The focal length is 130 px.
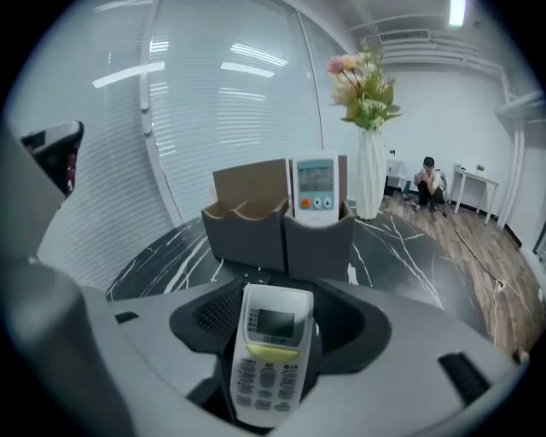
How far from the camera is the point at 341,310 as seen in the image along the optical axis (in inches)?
2.30

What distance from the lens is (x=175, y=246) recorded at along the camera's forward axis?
318 mm

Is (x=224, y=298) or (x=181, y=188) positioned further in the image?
(x=181, y=188)

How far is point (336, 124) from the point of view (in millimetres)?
993

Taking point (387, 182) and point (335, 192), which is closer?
point (335, 192)

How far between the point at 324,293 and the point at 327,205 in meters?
0.11

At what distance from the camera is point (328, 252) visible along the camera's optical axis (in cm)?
15.3

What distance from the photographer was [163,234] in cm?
44.9

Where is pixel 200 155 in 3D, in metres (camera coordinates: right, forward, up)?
(-0.321, 0.469, 0.260)

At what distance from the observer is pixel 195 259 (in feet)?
0.85

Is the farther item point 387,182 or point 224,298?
point 387,182

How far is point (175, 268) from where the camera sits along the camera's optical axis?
23.4 centimetres

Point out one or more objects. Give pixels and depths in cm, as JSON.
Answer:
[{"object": "grey compartmented container", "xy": [248, 235], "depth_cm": 20.1}]

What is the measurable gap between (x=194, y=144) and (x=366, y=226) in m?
0.66

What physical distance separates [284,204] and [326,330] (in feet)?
0.52

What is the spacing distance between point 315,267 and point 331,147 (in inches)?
46.98

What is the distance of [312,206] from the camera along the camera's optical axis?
0.16 metres

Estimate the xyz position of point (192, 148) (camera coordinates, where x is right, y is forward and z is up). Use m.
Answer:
(-0.344, 0.440, 0.281)
